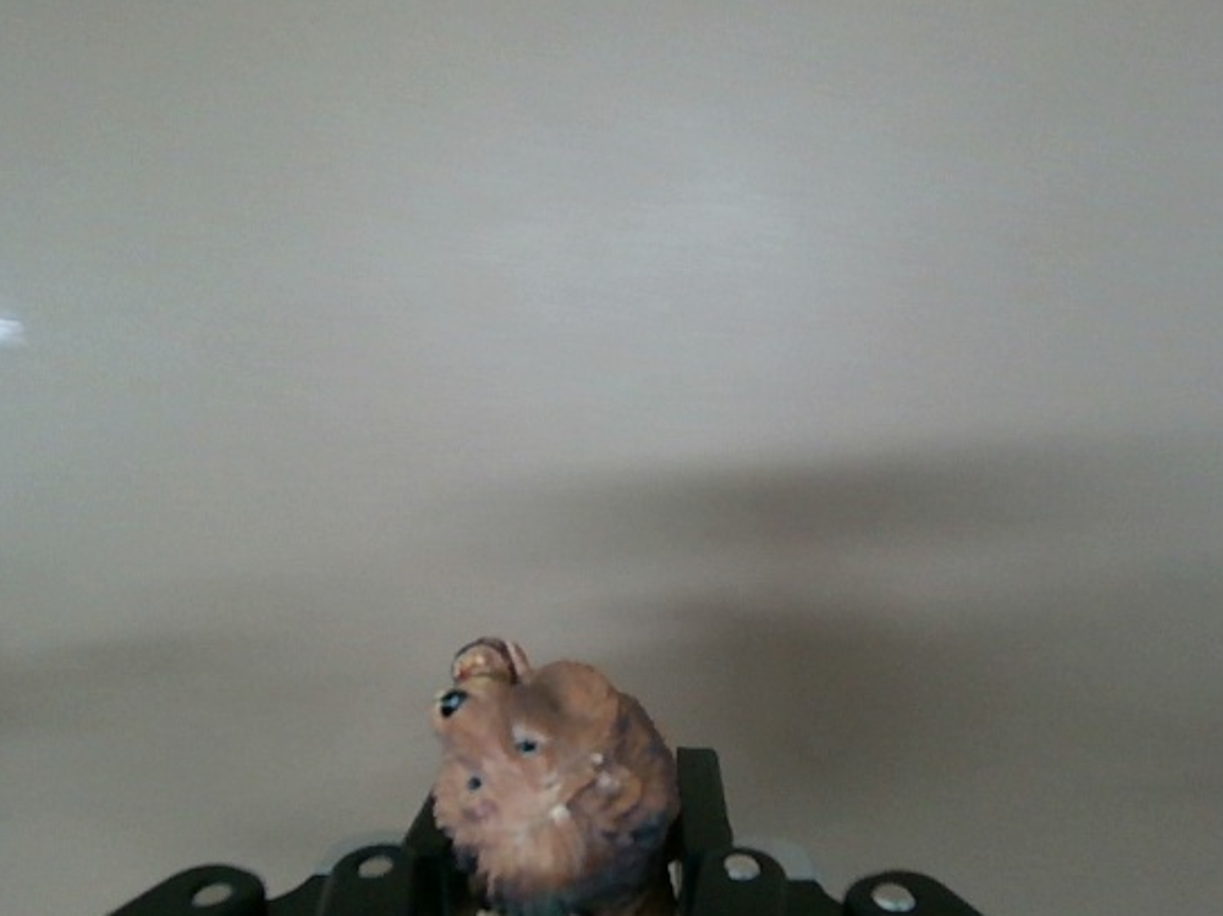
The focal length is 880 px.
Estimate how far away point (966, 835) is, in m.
0.30
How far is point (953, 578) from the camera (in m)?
0.29
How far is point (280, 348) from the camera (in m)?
0.31
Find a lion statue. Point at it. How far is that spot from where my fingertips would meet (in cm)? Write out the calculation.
Where the fingertips would meet: pixel (581, 798), depth ~ 16.4 cm
Lion statue: pixel (551, 784), depth ~ 12.2 cm
Ahead = object depth - fingertip depth = 12.2 - 16.4 = -4.2 cm
Right of the fingertips ~ -0.2 cm
Down from the fingertips ~ -1.8 cm
Total distance = sqrt(ahead**2 + right**2 + down**2) = sqrt((-4.2)**2 + (-0.2)**2 + (-1.8)**2) = 4.6 cm
